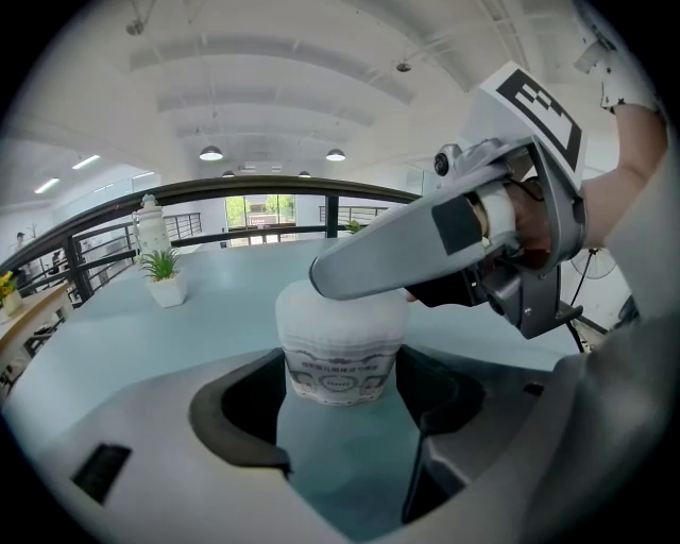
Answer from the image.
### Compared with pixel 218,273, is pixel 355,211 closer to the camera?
nope

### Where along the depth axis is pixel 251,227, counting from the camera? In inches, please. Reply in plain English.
Approximately 244.6 inches.

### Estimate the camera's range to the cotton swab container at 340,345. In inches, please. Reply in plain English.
I'd say 2.7 inches.

